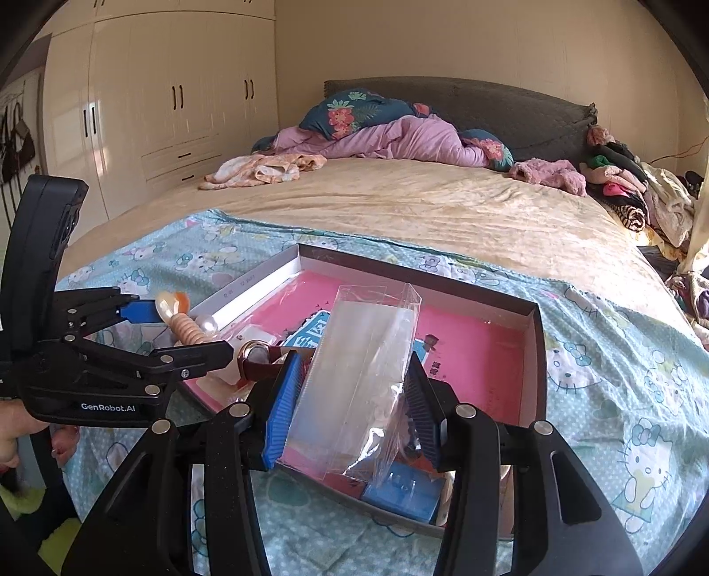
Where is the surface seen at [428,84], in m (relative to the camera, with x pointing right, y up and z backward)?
(0.564, 1.521, -1.519)

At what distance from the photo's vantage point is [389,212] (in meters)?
0.555

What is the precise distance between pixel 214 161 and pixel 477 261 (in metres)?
2.481

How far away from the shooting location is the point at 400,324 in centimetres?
11.8

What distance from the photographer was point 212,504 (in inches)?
1.56

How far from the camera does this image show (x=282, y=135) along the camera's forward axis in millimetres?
1236

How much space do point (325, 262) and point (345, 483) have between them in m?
0.258

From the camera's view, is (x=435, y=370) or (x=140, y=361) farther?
(x=435, y=370)

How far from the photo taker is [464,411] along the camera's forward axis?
7.3cm

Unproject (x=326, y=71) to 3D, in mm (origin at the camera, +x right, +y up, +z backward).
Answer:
(-242, 2056, -1929)

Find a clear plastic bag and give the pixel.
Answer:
(359, 368)

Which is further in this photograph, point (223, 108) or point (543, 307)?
point (223, 108)

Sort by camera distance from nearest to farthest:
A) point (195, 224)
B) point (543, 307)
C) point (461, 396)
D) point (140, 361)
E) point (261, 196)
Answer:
1. point (140, 361)
2. point (461, 396)
3. point (543, 307)
4. point (195, 224)
5. point (261, 196)

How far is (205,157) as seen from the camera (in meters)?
1.946

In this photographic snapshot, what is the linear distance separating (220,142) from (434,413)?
269.3 cm

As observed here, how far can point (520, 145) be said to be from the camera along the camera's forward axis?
1.345 meters

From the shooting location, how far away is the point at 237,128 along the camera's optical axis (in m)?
2.099

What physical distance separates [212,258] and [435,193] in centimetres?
59.1
